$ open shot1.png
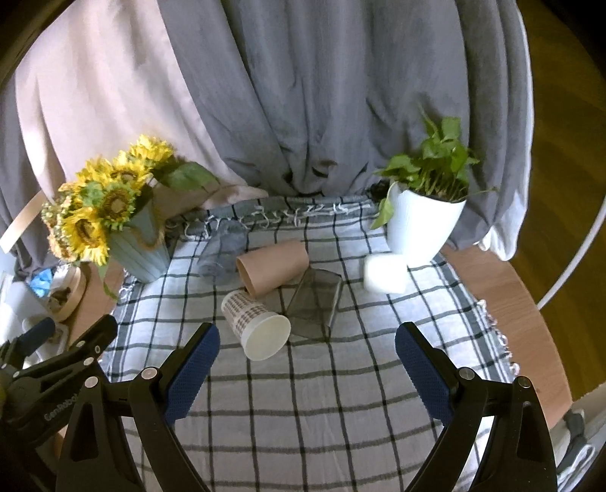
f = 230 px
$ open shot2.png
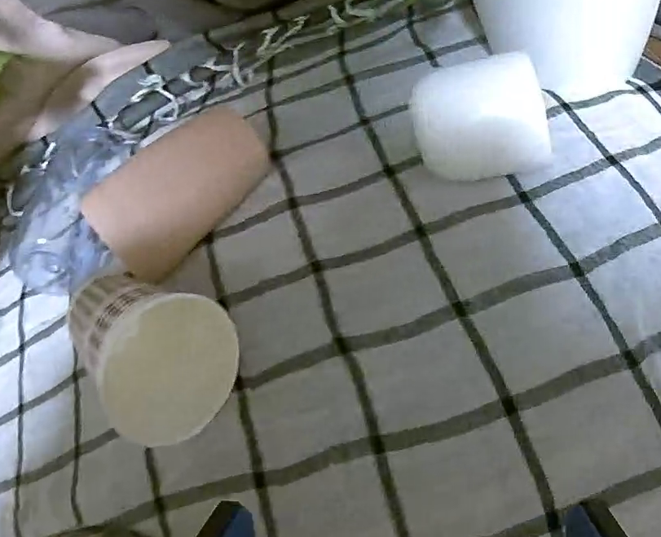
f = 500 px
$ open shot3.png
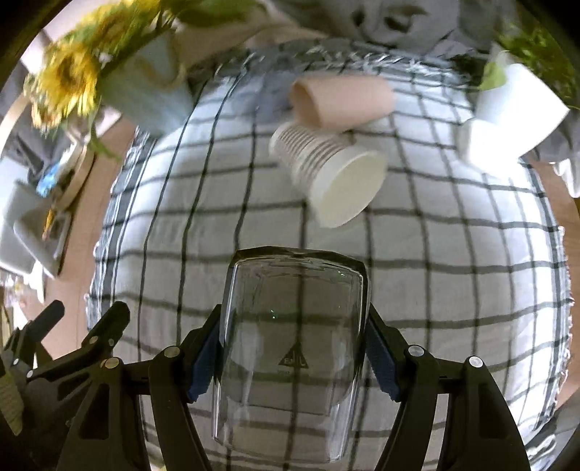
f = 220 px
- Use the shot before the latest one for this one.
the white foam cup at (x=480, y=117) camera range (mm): 235
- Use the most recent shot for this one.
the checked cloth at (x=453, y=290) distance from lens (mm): 168
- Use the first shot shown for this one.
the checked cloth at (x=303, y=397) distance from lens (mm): 268
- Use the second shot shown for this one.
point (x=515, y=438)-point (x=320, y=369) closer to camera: point (x=515, y=438)
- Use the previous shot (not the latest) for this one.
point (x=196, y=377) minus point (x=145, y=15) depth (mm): -204
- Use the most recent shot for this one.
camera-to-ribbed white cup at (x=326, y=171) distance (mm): 147
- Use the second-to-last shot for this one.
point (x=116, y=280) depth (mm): 257
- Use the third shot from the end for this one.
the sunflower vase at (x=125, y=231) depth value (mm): 304
